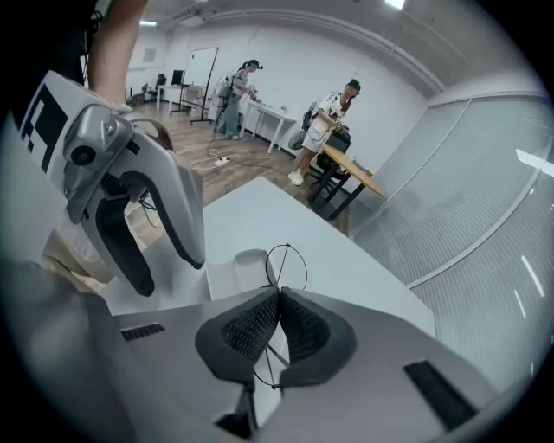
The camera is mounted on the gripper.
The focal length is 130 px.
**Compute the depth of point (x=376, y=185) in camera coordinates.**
1.37 m

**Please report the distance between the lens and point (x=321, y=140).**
1.64 m

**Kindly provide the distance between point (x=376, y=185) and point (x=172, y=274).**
1.89 m

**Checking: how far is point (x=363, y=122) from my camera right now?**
1.82 m

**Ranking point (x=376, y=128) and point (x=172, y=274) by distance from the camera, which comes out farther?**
point (x=376, y=128)

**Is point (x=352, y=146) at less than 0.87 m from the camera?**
no

